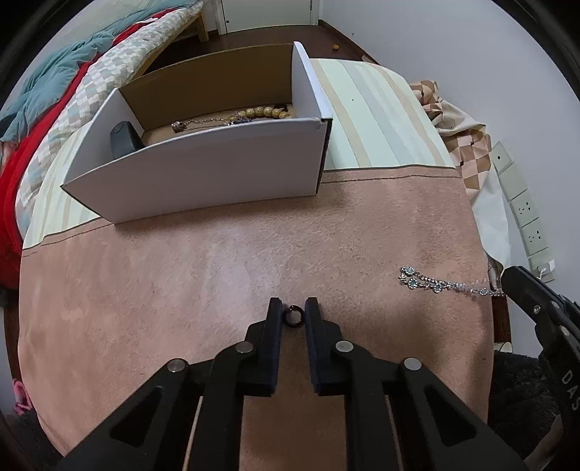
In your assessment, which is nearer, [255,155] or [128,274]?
[255,155]

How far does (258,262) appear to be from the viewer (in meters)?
0.142

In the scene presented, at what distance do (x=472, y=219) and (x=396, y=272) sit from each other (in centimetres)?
10.5

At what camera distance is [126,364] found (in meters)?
0.115

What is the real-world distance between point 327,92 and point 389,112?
7.1 cm

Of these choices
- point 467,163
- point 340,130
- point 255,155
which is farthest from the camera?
point 467,163

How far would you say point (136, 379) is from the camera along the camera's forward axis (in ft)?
0.366

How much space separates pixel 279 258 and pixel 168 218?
0.093 meters

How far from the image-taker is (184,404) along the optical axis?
0.168 ft

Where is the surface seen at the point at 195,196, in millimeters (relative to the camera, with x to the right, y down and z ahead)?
(-65, -33, 138)

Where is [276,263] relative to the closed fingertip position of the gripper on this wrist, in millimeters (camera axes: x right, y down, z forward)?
(-10, -24, 11)

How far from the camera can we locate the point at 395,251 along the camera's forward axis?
144 millimetres

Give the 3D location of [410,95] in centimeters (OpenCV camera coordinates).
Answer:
(14.8, -18.7, 20.0)

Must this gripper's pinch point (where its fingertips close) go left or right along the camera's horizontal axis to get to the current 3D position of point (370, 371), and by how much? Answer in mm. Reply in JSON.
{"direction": "right", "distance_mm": 27}

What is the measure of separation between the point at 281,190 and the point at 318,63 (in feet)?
0.752

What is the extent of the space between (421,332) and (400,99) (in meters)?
0.247

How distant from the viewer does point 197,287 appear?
136mm

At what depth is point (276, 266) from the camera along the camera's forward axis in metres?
0.141

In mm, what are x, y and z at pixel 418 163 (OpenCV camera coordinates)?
(115, -75, 169)

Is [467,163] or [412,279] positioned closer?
[412,279]

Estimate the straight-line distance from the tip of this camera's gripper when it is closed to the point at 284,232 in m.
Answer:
0.048

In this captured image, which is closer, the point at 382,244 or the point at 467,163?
the point at 382,244

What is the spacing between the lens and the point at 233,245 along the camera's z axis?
5.73 inches

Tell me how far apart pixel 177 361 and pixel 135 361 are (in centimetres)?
10.1

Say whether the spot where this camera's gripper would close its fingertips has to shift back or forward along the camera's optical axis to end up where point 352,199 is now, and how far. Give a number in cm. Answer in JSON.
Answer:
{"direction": "forward", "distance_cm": 2.6}

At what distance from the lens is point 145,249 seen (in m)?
0.144

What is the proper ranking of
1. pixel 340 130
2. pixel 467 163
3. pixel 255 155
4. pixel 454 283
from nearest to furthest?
pixel 255 155
pixel 454 283
pixel 340 130
pixel 467 163
